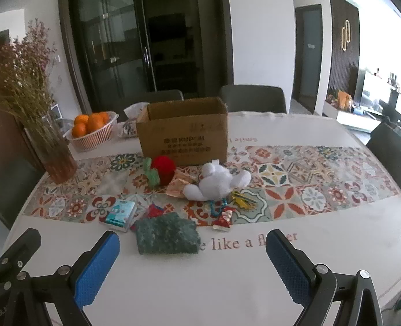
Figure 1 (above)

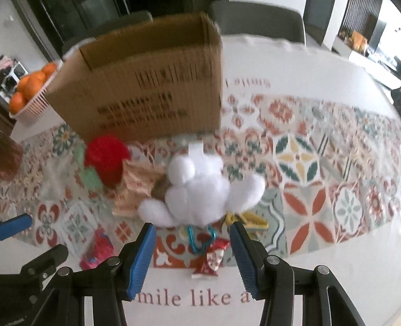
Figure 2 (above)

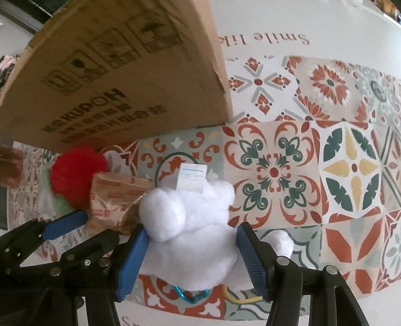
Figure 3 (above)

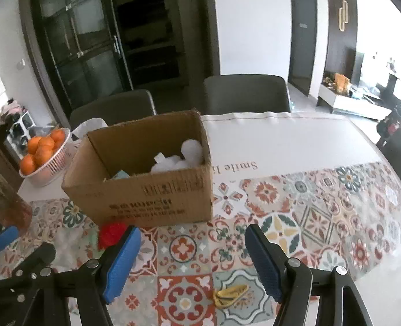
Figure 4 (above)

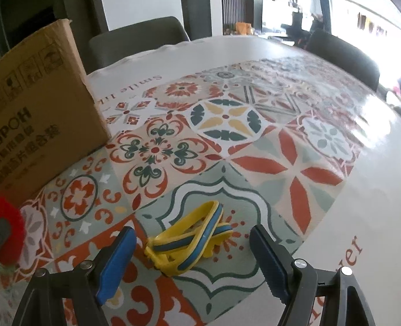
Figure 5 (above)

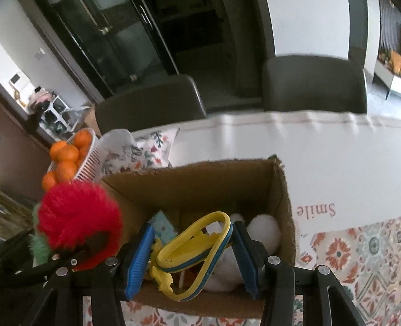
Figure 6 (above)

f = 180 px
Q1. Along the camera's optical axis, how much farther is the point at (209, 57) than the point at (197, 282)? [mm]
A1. 1209 millimetres

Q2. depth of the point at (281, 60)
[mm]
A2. 380 millimetres

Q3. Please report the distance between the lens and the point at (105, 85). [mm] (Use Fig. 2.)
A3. 166 millimetres

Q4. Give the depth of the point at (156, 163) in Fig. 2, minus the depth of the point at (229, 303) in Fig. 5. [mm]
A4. 184 millimetres

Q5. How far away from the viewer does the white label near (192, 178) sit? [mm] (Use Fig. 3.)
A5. 115 millimetres

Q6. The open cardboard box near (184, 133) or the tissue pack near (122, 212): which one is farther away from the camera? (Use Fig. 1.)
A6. the open cardboard box

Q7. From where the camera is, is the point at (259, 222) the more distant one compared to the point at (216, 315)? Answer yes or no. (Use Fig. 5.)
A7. yes

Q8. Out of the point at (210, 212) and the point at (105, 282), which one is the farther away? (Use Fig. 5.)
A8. the point at (210, 212)

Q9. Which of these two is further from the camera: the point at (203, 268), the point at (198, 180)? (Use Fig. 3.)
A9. the point at (198, 180)

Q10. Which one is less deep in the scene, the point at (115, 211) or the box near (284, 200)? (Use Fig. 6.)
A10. the point at (115, 211)

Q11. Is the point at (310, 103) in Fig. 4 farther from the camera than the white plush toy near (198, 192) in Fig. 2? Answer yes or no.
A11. yes

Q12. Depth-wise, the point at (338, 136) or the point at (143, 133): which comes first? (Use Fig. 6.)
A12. the point at (338, 136)

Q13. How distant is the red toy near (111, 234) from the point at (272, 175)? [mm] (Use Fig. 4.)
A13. 358 millimetres

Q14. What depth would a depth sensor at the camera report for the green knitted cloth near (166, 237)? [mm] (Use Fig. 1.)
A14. 307 millimetres

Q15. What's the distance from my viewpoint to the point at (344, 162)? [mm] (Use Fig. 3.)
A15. 133 millimetres

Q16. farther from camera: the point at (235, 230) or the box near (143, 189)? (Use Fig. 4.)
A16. the point at (235, 230)

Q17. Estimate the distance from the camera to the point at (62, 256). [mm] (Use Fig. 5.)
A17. 103 millimetres

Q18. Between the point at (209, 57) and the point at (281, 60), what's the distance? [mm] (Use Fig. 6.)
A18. 1101 millimetres

